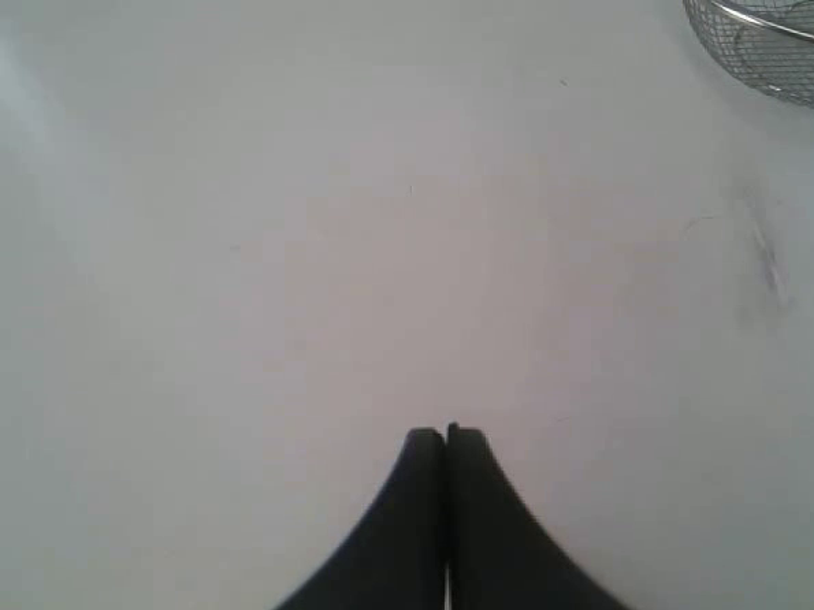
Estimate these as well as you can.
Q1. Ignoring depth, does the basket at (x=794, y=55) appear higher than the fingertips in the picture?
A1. Yes

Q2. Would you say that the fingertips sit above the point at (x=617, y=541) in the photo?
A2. Yes

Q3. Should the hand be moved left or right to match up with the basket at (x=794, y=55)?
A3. Right

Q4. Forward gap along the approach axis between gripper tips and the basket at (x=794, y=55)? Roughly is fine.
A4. 0.23 m

